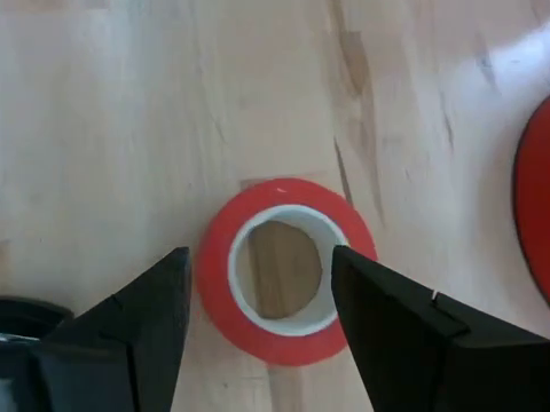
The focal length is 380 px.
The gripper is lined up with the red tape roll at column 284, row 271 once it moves one centimetre right and two centimetres down.
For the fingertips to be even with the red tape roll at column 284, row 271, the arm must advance three centimetres.
